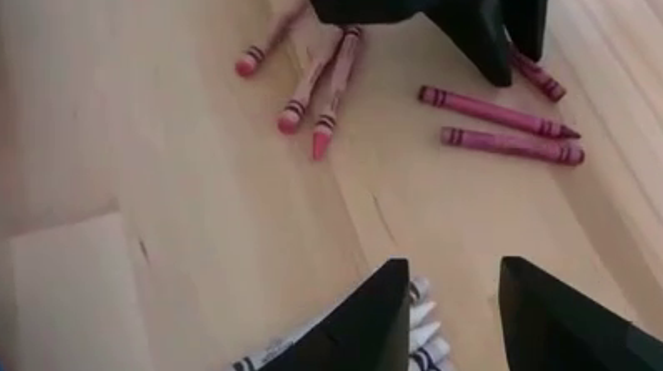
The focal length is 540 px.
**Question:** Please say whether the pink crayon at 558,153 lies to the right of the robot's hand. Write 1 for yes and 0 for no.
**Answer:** 1

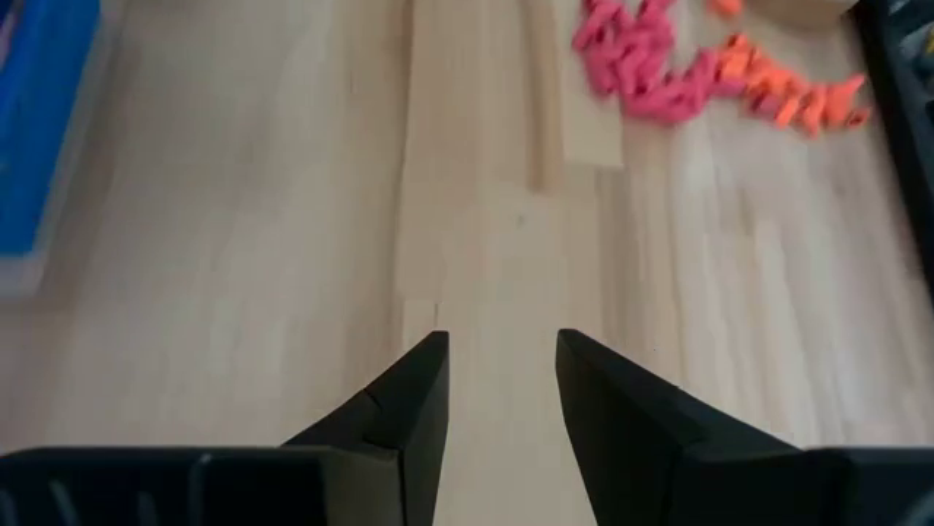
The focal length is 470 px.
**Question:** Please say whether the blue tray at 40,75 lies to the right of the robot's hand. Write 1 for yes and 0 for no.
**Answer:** 0

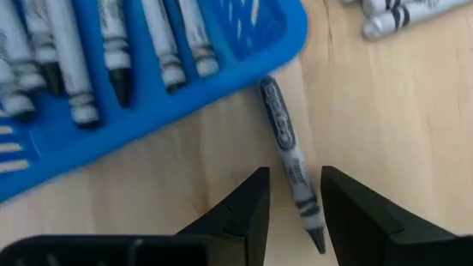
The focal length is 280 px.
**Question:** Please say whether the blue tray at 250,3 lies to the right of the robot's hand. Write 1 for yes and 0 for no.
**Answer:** 0

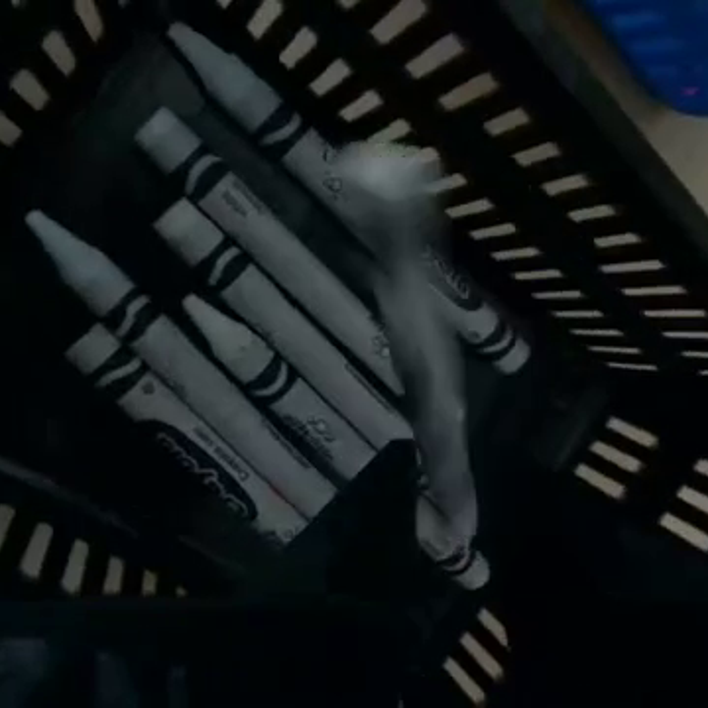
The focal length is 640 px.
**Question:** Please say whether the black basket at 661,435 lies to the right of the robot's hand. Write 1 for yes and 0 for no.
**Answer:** 1

